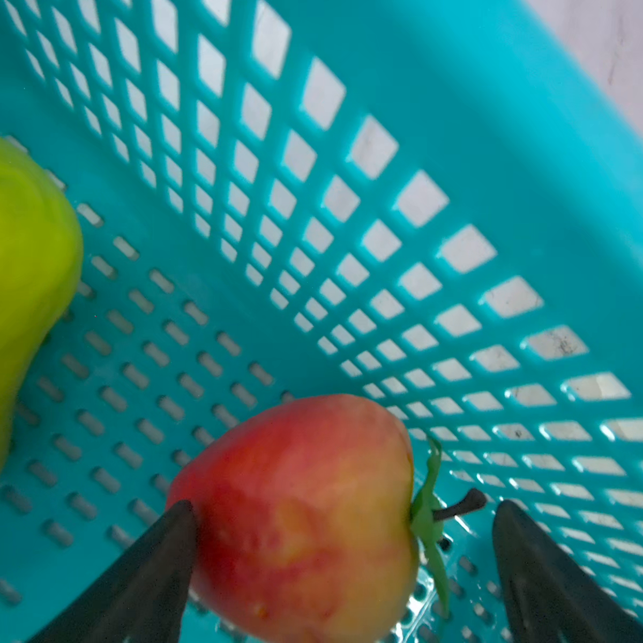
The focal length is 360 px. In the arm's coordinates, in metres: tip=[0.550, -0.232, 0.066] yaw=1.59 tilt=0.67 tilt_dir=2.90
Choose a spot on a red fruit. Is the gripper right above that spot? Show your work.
Red fruit: at (296, 490)
Going straight down, the gripper lands at: (346, 526)
Offset right in the image: about -0.015 m
Offset up in the image: about 0.012 m
Image right, in the arm's axes = (cos(yaw), sin(yaw)) = (cos(1.59), sin(1.59)) = (-0.019, 1.000)
Image up, in the arm's axes = (-sin(yaw), cos(yaw)) = (-1.000, -0.019)
Move = offset right * image right + offset up * image up = -0.015 * (-0.019, 1.000) + 0.012 * (-1.000, -0.019) = (-0.012, -0.015) m
Target = tip + move = (0.550, -0.232) + (-0.012, -0.015) = (0.538, -0.247) m
Length of the move = sqrt((-0.012)^2 + (-0.015)^2) = 0.019 m
Lined up (within 0.02 m)? 0.019 < 0.02, so yes
